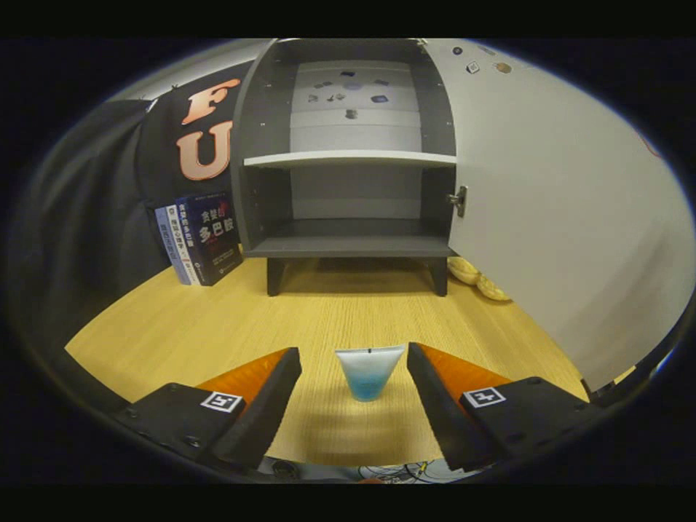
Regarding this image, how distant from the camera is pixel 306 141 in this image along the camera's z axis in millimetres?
686

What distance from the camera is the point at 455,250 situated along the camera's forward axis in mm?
463

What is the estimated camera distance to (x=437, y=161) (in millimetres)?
447

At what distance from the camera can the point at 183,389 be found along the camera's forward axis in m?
0.069

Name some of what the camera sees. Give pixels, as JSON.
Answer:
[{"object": "dark grey cabinet", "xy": [346, 247]}, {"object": "wooden table", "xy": [186, 326]}, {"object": "small cup", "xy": [368, 373]}]

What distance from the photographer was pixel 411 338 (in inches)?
15.06

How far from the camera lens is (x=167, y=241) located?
520 millimetres

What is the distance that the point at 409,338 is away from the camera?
0.385 m

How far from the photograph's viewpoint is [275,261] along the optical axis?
534 millimetres
